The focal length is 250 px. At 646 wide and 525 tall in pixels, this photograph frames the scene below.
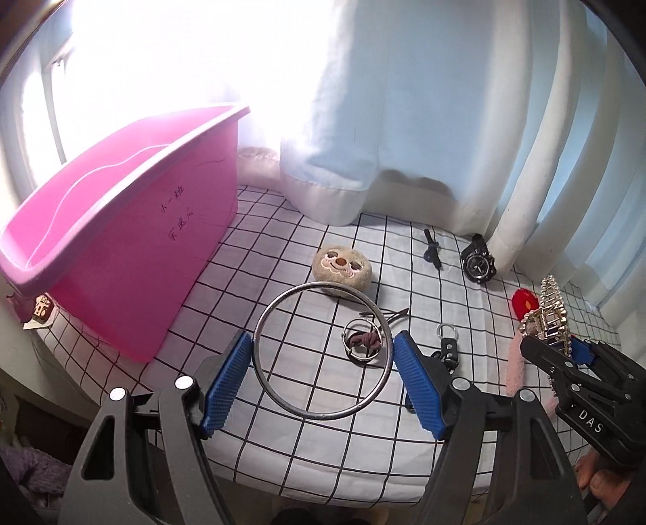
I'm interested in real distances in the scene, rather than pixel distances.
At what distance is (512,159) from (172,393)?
0.443 metres

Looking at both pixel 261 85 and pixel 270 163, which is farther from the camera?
pixel 270 163

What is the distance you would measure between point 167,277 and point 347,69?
1.040ft

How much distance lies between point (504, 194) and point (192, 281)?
1.634 feet

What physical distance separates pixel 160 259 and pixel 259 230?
0.190 m

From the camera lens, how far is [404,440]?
199 mm

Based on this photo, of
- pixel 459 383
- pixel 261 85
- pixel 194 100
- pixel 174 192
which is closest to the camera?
pixel 459 383

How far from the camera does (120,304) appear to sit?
0.157 meters

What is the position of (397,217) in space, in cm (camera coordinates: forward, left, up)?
(44.2, -13.7, 10.0)

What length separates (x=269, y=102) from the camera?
1.125 feet

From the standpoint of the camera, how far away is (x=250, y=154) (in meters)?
0.423

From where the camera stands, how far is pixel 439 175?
37.3 cm

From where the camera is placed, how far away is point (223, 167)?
290 mm

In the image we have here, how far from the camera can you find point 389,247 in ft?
1.254

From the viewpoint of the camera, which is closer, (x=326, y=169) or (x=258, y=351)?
(x=258, y=351)

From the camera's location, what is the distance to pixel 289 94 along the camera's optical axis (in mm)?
281

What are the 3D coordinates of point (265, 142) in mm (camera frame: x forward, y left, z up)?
(402, 106, 235)
